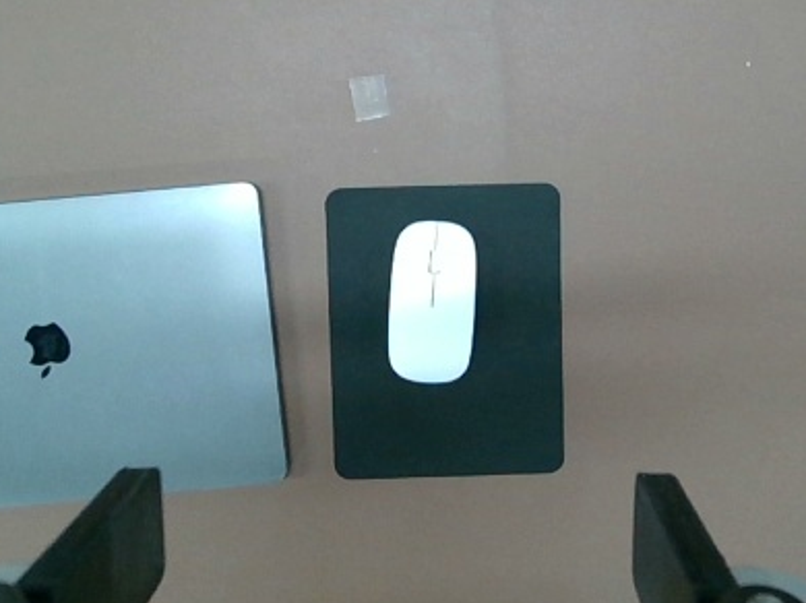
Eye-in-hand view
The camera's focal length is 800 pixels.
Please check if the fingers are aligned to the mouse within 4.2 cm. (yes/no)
Yes.
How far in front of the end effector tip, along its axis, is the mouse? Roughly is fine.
38 cm.
